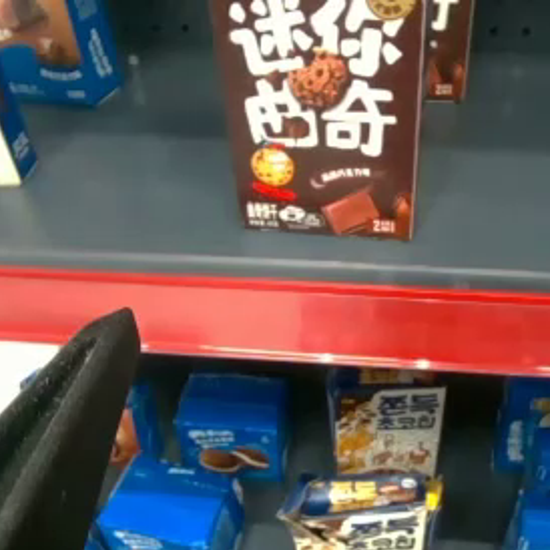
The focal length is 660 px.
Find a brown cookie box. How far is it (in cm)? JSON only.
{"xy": [316, 117], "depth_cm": 29.6}
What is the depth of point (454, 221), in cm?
34.6
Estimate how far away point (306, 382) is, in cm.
77.1
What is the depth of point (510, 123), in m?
0.423
